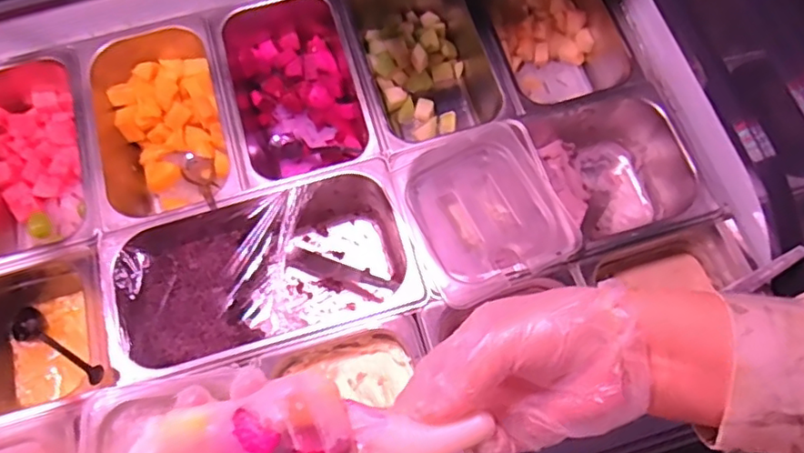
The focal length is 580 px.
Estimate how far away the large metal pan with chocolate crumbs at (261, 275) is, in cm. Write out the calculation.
Edge pixels: (106, 320), (406, 238)
Actual size ≈ 35.2 cm
Size in the image = sqrt((406 - 106)^2 + (320 - 238)^2) = 311 px
Distance from the camera = focal length * actual size / size in the image = 580 * 35.2 / 311 = 65.6 cm
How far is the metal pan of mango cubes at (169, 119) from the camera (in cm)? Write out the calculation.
Edge pixels: (135, 30), (173, 213)
Actual size ≈ 23.0 cm
Size in the image = sqrt((173 - 135)^2 + (213 - 30)^2) = 187 px
Distance from the camera = focal length * actual size / size in the image = 580 * 23.0 / 187 = 71.3 cm
